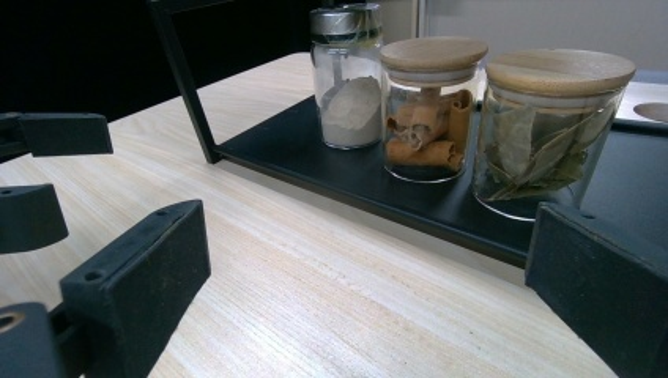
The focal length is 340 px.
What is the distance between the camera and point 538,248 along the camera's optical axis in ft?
0.29

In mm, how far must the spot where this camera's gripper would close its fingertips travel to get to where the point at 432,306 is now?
101

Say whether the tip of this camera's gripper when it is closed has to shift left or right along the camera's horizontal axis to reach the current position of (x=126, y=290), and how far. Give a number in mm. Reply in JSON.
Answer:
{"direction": "left", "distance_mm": 46}

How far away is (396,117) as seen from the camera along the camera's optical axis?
0.24 m

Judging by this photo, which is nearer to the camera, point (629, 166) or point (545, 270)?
point (545, 270)

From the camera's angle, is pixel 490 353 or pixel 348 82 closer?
pixel 490 353

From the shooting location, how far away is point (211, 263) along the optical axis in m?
0.23

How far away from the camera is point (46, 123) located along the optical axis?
0.20 metres

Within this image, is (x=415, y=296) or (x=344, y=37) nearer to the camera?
(x=415, y=296)

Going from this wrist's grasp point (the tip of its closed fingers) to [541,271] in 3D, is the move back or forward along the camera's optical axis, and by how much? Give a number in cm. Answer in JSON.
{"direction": "back", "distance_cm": 2.3}

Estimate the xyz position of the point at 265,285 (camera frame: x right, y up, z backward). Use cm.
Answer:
(-4.1, -5.9, -20.7)

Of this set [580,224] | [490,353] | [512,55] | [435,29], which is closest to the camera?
[580,224]

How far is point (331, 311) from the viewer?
0.19m

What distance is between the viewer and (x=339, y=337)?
17.4 centimetres

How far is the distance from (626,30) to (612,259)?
171.2 cm

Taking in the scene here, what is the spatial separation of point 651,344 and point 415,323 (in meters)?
0.12

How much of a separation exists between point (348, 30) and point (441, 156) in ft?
0.39

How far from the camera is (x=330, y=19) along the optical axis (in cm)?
25.7

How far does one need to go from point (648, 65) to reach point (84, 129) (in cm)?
177.4

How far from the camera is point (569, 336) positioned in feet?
0.53

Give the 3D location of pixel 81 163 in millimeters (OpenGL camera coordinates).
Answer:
(-275, 28, -371)

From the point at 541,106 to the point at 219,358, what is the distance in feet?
0.69

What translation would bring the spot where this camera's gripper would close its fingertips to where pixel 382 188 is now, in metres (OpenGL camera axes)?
(0.028, 0.007, -0.150)

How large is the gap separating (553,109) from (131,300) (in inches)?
7.91

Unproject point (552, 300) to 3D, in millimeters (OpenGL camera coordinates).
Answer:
(55, -28, -86)

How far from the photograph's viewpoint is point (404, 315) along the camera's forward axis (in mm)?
181

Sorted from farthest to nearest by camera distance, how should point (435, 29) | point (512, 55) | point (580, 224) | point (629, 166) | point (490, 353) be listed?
point (435, 29)
point (629, 166)
point (512, 55)
point (490, 353)
point (580, 224)
